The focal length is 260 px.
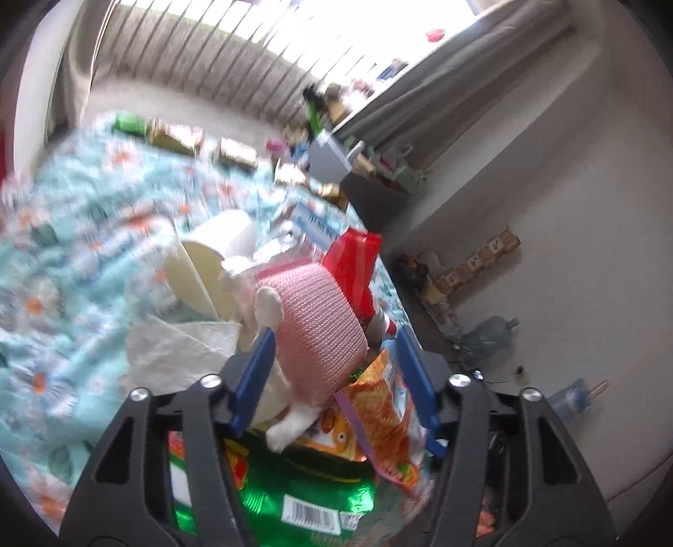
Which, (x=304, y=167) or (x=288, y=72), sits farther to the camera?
(x=288, y=72)

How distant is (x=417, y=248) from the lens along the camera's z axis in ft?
5.881

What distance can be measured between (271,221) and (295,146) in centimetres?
177.9

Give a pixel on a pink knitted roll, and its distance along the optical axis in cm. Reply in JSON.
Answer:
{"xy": [319, 319], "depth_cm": 18.6}

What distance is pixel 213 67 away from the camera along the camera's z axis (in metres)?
1.366

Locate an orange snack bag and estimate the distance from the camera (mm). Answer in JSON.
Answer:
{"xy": [378, 404], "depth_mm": 181}

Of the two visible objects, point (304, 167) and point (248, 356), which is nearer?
point (248, 356)

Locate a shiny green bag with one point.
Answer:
(294, 492)

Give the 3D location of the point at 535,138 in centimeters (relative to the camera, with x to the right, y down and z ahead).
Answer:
(127.1, -83.8, 113.7)

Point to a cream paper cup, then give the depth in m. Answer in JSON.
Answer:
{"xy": [197, 274], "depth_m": 0.155}

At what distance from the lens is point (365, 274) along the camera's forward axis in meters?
0.258

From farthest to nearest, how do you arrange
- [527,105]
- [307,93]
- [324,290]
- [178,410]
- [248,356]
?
[307,93] → [527,105] → [324,290] → [248,356] → [178,410]

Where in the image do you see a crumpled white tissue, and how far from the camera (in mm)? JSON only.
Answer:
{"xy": [176, 353], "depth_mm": 123}

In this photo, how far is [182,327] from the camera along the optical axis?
13.1 centimetres

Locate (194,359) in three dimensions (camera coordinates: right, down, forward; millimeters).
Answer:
(-81, 52, 124)

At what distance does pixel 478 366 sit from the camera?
1.587 meters

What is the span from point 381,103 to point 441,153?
0.569 m

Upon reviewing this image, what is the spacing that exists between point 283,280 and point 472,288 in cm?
195.8

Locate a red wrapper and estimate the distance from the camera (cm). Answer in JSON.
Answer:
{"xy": [353, 261], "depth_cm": 25.6}

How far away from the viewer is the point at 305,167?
1.297 metres

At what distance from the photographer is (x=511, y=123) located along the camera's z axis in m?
1.117

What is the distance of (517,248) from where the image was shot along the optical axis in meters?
1.581

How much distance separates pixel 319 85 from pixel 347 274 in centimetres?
216.8
